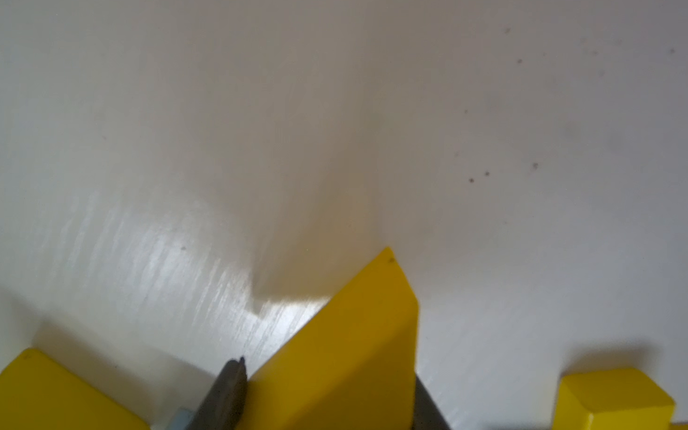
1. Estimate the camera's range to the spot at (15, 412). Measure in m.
0.096
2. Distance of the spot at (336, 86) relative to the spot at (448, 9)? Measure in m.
0.032
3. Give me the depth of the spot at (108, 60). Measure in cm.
7.4
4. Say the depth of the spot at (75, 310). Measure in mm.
102
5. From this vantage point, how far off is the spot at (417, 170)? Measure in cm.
9.4
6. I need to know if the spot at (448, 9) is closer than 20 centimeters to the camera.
Yes
